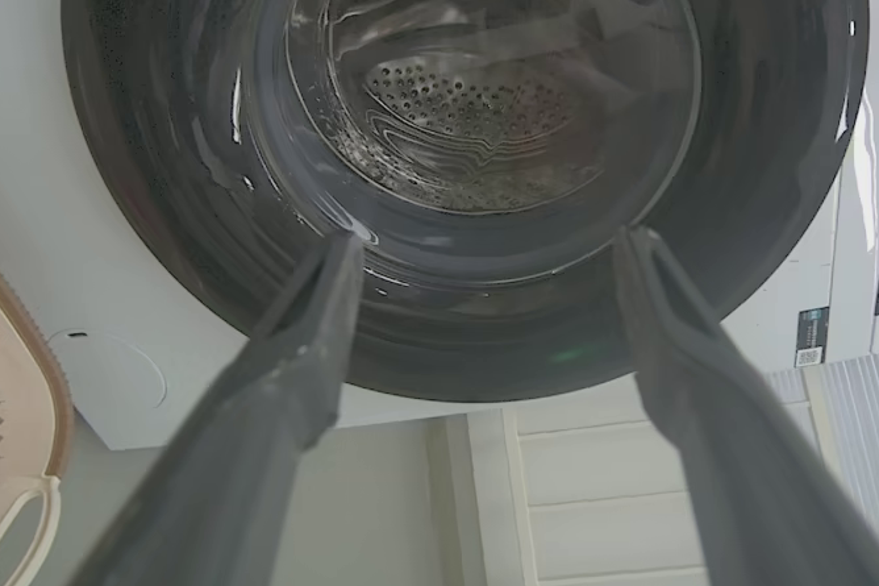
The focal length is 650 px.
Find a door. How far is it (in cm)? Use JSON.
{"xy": [163, 86], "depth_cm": 41.4}
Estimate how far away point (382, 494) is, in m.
1.401
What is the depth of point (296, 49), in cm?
47.0
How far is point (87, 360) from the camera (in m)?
0.594
